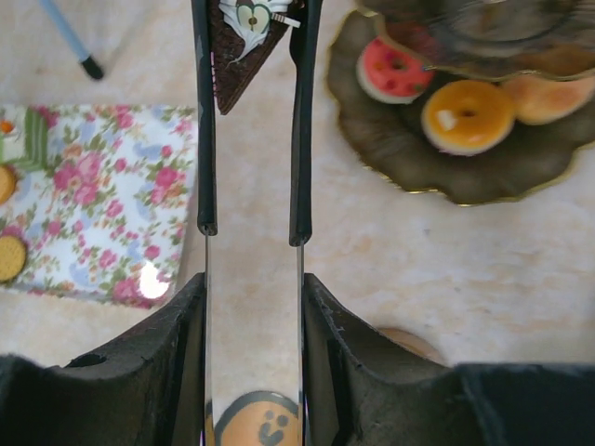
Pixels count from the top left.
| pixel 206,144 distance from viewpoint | 14 cm. |
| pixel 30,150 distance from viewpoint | 41 cm. |
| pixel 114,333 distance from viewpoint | 38 cm. |
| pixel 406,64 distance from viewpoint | 38 cm. |
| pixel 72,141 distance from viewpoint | 44 cm. |
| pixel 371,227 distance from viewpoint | 38 cm. |
